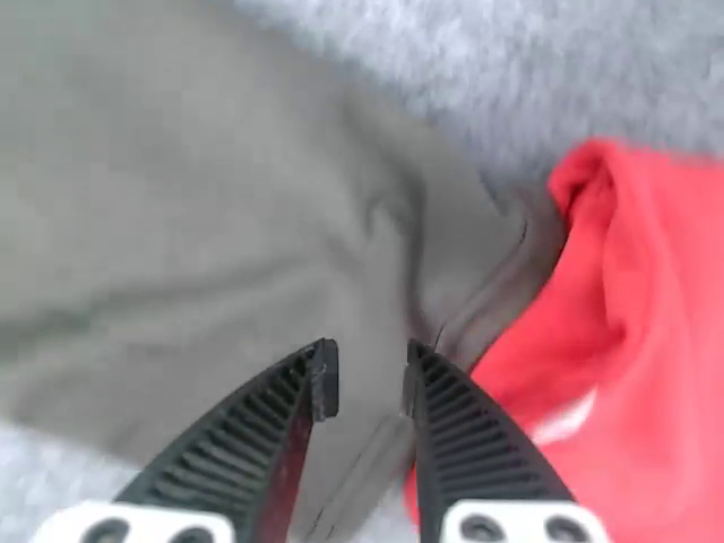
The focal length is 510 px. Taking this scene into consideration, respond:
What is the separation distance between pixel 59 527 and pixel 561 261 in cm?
13.3

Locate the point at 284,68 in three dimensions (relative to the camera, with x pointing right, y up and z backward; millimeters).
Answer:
(-26, 59, -149)

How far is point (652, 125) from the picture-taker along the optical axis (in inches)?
6.29

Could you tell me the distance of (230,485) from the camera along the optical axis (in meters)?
0.082

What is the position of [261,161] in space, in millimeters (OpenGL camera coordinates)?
(-35, 34, -159)

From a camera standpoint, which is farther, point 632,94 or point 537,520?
point 632,94

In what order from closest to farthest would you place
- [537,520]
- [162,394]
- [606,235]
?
1. [537,520]
2. [606,235]
3. [162,394]

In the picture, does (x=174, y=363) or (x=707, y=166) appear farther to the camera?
(x=174, y=363)

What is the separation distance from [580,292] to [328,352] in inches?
2.96

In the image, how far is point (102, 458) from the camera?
198mm

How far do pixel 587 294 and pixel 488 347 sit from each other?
34 mm

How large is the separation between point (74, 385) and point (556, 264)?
0.165m

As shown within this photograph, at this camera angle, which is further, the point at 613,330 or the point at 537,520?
the point at 613,330

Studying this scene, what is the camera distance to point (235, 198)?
6.40 inches

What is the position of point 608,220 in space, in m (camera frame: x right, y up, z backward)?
(0.065, 0.014, -0.141)

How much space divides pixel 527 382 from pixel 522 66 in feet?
0.312

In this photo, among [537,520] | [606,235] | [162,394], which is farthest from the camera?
[162,394]

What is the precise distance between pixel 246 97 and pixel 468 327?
98mm

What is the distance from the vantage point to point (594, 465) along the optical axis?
147 mm

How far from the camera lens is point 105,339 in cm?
17.9

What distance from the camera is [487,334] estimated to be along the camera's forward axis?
0.161 m

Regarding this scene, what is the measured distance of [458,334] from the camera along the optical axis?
163 mm

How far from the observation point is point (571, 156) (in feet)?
0.491
